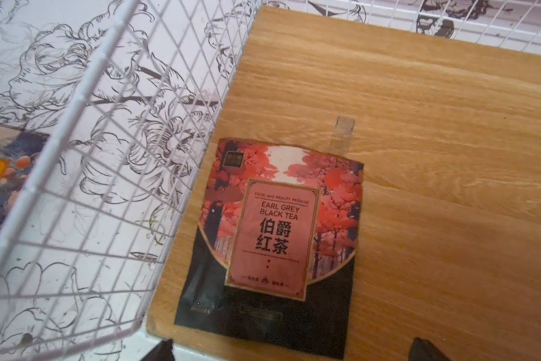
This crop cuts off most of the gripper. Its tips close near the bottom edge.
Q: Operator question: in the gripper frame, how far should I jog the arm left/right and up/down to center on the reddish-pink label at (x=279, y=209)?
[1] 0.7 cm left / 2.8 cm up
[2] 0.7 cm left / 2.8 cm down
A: 1
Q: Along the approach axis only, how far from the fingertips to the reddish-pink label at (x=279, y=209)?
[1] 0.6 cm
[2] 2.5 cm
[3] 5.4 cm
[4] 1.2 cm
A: 3
